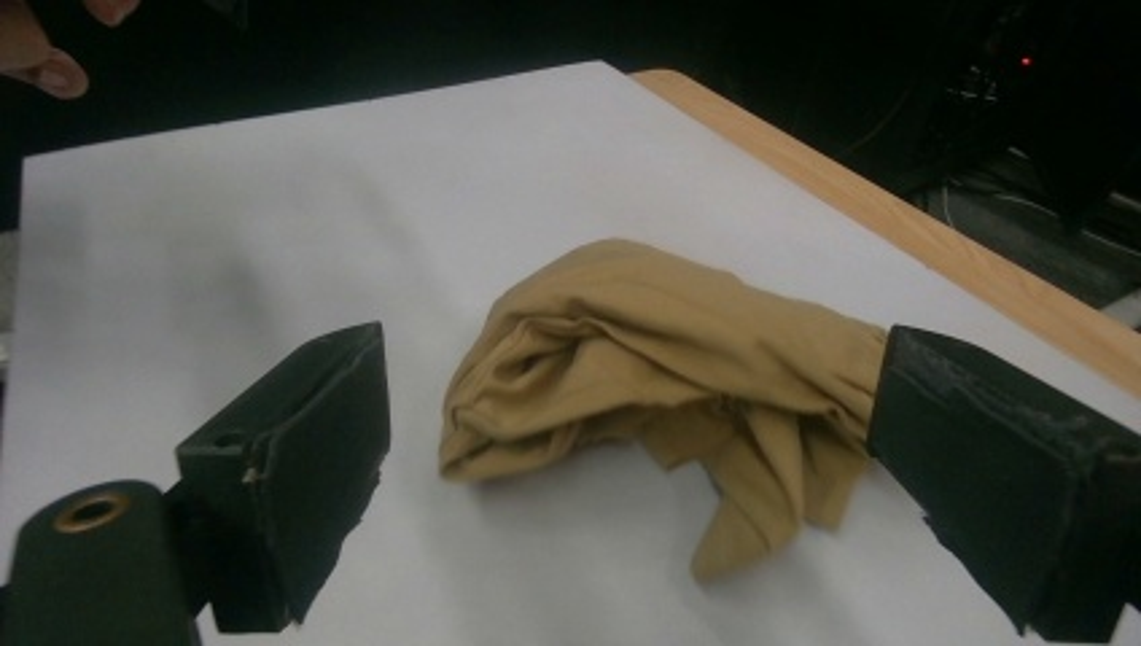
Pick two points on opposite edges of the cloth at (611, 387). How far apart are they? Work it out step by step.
Actual size ≈ 16.7 cm
Edge pixels: (478, 339), (856, 478)
Apparent size = √((856 - 478)² + (478 - 339)²) = 403 px
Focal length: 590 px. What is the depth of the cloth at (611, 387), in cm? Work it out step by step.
Distance = focal length · actual size / apparent size = 590 · 16.7 / 403 = 24.4 cm
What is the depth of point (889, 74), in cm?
136.8
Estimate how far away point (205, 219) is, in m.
0.385
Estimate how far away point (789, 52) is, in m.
1.445
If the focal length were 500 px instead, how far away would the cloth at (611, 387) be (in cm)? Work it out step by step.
Distance = focal length · actual size / apparent size = 500 · 16.7 / 403 = 20.7 cm
